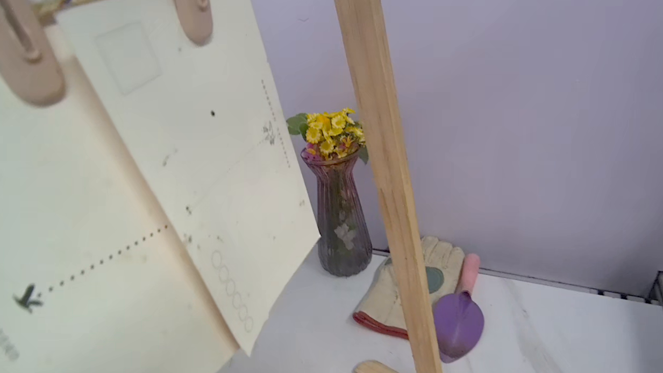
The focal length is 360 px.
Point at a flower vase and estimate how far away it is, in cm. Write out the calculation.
Pixel: (345, 246)
Endpoints: (330, 160), (347, 275)
Span in pixels = sqrt((347 - 330)^2 + (275 - 160)^2) = 116 px
True span ≈ 20.3 cm
Distance from the camera = focal length * true span / span in pixels = 360 * 20.3 / 116 = 63.0 cm
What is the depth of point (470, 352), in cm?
49.9
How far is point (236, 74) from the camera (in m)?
0.166
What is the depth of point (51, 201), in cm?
11.3
